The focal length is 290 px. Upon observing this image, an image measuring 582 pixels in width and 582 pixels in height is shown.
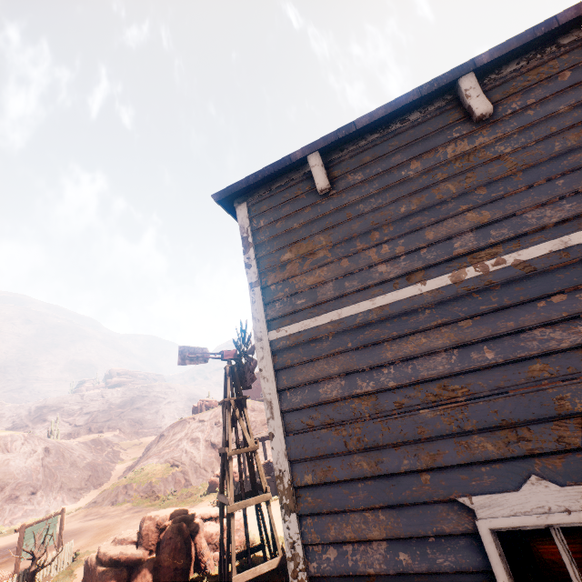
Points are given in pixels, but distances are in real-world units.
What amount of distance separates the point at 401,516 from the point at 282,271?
2551 mm

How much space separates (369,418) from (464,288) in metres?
1.45

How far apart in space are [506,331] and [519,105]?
2.34 m

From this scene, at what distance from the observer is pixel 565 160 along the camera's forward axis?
8.63ft

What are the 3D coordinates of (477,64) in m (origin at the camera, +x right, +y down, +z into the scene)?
(1.94, -2.36, 3.03)

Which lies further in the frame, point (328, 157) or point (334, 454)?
point (328, 157)

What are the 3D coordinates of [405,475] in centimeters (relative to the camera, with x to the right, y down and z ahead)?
(94, 152, 240)

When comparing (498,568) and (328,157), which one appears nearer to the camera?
(498,568)

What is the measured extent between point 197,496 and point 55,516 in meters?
11.2

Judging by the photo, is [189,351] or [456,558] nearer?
[456,558]

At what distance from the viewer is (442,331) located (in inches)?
103

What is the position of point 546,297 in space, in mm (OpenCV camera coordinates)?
(2087, 56, 2381)

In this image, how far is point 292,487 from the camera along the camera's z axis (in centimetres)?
269

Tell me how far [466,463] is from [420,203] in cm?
239

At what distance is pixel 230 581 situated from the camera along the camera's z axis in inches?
356

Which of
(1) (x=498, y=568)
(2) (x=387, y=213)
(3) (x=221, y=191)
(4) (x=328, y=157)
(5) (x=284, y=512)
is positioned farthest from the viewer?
(3) (x=221, y=191)

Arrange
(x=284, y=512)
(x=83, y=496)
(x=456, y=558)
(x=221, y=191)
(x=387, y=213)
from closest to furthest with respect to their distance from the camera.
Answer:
(x=456, y=558)
(x=284, y=512)
(x=387, y=213)
(x=221, y=191)
(x=83, y=496)

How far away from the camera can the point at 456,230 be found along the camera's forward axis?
281 centimetres

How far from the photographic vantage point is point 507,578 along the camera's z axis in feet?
6.48

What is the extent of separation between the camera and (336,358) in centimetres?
292

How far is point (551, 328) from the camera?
90.7 inches

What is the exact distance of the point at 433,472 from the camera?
233cm

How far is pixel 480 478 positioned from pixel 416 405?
640 millimetres
